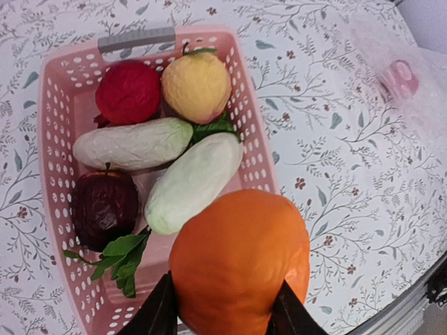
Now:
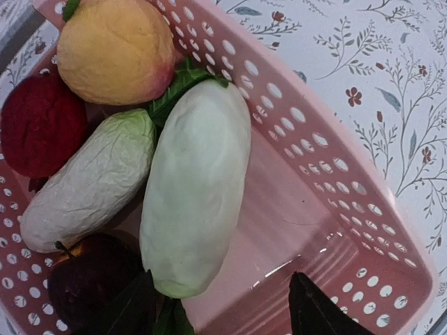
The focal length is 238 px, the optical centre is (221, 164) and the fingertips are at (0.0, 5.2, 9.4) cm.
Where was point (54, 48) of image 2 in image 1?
[163, 56]
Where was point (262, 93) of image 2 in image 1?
[254, 156]
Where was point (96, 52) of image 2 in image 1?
[195, 88]
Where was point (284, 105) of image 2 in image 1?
[260, 166]
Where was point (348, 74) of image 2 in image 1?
[304, 170]
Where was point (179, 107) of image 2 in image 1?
[213, 138]
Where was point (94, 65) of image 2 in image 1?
[190, 93]
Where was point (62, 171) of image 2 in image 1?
[133, 128]
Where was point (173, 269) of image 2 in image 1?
[167, 211]
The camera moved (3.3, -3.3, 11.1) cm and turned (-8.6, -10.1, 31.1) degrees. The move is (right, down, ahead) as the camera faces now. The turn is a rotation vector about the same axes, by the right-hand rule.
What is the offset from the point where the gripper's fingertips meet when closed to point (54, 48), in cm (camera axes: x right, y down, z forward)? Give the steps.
Match in image 1: (163, 56)
Lens distortion: too large to triangulate
Estimated depth ≈ 12.8 cm
Right of the camera ≈ -11.9 cm
Down from the camera ≈ -8.3 cm
Offset = (right, down, depth) - fingertips = (-11.9, -8.3, 12.8) - (0.0, 5.2, 9.4) = (-11.9, -13.5, 3.4) cm
Between the fingers? no
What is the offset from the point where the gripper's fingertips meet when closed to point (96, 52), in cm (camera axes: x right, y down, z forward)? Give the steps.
Match in image 1: (195, 88)
Lens distortion: too large to triangulate
Estimated depth ≈ 10.4 cm
Right of the camera ≈ -6.6 cm
Down from the camera ≈ -5.9 cm
Offset = (right, down, depth) - fingertips = (-6.6, -5.9, 10.4) - (0.0, 5.2, 9.4) = (-6.6, -11.1, 1.0) cm
Between the fingers? no
